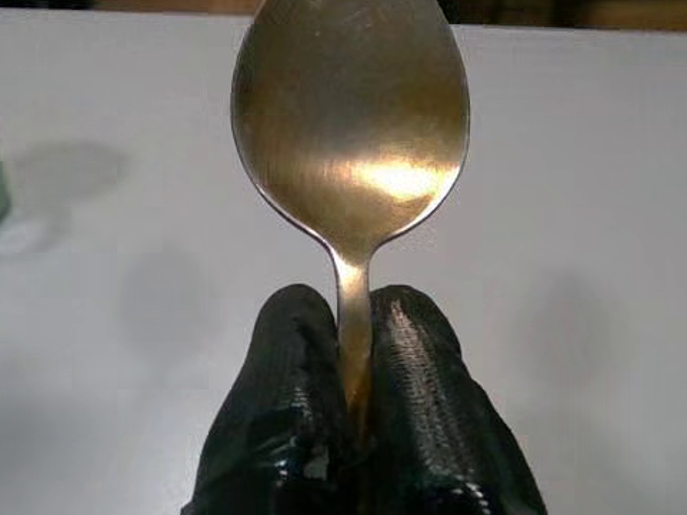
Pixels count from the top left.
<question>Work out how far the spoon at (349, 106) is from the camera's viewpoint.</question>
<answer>11.4 cm.</answer>
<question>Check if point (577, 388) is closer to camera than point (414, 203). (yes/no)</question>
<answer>No.</answer>
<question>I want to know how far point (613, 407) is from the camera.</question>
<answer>22.3 cm.</answer>
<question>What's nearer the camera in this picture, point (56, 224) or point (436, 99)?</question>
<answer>Point (436, 99).</answer>
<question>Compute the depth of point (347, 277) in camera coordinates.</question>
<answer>10.8 cm.</answer>
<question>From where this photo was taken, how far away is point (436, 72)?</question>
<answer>11.7 cm.</answer>
